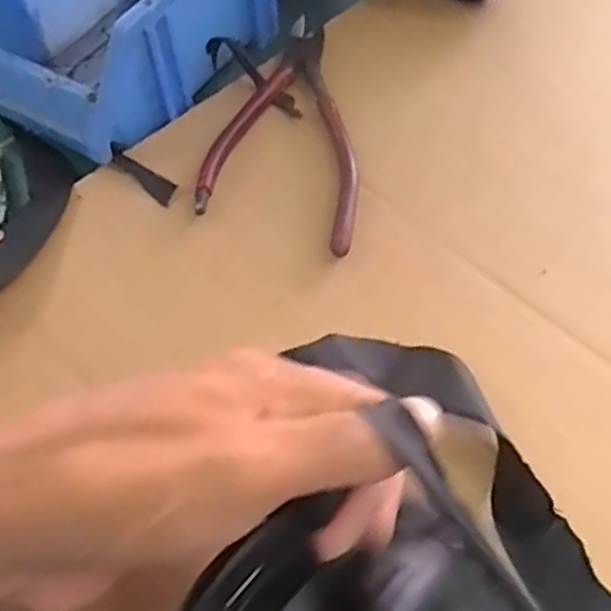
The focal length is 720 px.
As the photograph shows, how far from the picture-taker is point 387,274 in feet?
1.095

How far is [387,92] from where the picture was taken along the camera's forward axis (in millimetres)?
407

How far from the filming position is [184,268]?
34.7 centimetres

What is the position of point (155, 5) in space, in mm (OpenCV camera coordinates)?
(-73, -147, 354)

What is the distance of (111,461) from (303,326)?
170 mm

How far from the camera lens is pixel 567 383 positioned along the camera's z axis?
0.992ft

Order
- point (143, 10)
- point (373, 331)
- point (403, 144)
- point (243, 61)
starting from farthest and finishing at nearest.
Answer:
1. point (243, 61)
2. point (403, 144)
3. point (143, 10)
4. point (373, 331)

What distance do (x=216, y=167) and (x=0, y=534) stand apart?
0.247 meters

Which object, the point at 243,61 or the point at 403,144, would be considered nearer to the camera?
the point at 403,144

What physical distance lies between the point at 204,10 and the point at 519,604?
337mm

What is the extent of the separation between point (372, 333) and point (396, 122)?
0.450 feet

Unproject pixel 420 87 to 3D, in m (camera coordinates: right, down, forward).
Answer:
(0.066, -0.126, 0.415)

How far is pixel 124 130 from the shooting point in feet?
1.238

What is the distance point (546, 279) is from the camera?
1.090 feet

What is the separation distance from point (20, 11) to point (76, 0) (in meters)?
0.047

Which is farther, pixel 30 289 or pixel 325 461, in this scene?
pixel 30 289

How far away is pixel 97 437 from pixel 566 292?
23.8 cm

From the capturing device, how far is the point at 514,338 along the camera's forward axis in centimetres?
31.3

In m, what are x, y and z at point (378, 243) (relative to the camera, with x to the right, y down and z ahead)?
(0.035, -0.030, 0.343)

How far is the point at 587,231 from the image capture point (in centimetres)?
34.9

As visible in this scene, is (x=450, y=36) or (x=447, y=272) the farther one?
(x=450, y=36)

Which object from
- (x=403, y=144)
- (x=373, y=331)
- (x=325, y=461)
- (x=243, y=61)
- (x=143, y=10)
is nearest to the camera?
(x=325, y=461)

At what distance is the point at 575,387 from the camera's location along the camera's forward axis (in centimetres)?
30.1
